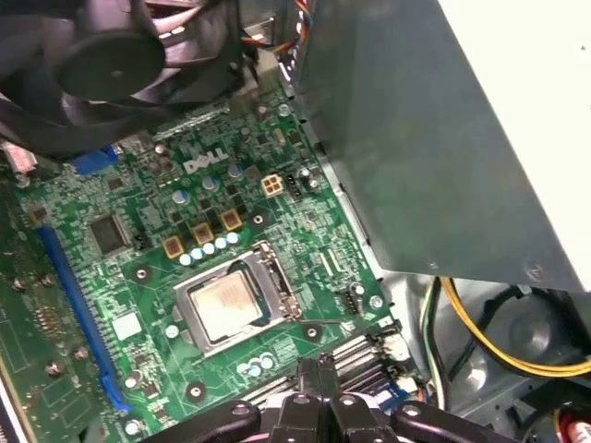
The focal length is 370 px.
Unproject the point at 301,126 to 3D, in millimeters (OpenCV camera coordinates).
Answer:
(4, -63, 232)

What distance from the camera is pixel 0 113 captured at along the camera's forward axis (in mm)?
129

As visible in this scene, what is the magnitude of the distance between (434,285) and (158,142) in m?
0.188

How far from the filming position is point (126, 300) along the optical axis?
0.697 ft

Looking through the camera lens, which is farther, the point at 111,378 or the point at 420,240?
the point at 111,378

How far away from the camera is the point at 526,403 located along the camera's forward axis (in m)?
0.227

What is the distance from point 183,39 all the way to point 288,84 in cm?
8.8

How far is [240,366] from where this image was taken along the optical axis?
0.215 m

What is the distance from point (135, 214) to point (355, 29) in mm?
158

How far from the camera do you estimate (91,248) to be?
21.3 centimetres

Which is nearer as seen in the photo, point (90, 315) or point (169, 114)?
point (169, 114)

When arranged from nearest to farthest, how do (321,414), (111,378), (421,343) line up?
(321,414) → (111,378) → (421,343)

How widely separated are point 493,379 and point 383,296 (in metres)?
0.096

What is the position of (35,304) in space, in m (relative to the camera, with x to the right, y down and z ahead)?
(-0.122, 0.037, 0.169)

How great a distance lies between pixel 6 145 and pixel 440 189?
0.213 meters

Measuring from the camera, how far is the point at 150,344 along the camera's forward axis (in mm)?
211

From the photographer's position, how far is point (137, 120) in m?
0.169

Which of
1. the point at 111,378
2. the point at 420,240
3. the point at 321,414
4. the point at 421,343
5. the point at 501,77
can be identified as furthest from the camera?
the point at 421,343

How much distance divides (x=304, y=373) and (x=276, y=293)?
7.7cm

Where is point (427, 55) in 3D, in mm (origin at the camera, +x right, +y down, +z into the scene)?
(38, -49, 104)

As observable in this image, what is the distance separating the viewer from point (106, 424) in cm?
20.5

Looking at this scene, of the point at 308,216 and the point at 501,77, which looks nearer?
the point at 501,77

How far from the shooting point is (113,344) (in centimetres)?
20.9
